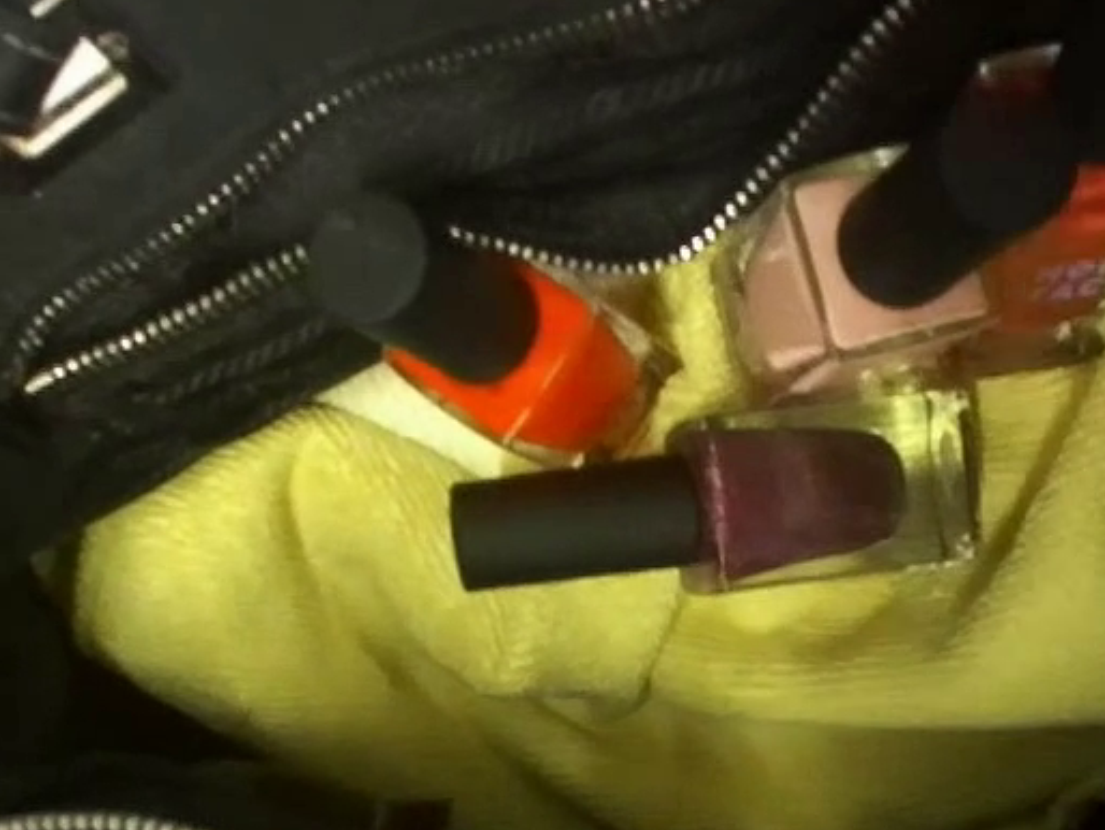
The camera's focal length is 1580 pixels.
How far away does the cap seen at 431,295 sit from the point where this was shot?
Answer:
7.3 in
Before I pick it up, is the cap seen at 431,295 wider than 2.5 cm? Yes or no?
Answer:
No
